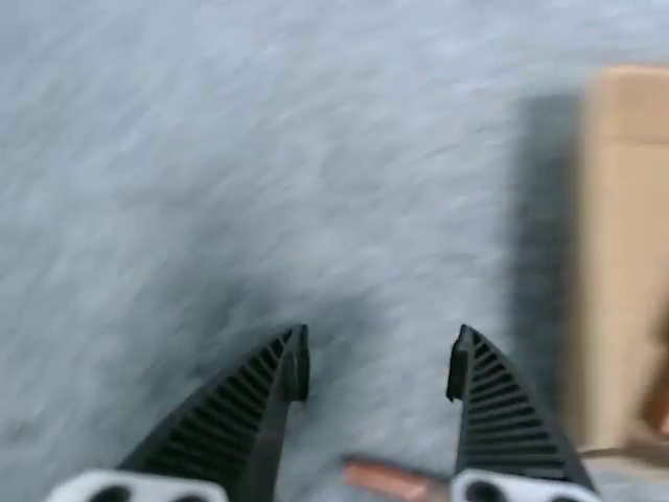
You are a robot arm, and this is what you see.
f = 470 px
**Question:** Which of the point at (538, 421) and the point at (555, 62) is the camera farther from?
**Answer:** The point at (555, 62)

**Question:** Which of the point at (575, 213) and the point at (354, 195) is the camera farther from?
**Answer:** The point at (354, 195)

**Question:** Which of the point at (373, 192) and the point at (330, 429) is the camera farther from?
**Answer:** The point at (373, 192)

**Question:** Tell me how far into the scene the point at (339, 315) sits, measured from the camera. I need it in inches. A rough figure will do. Write numbers in words.
**Answer:** Eight inches

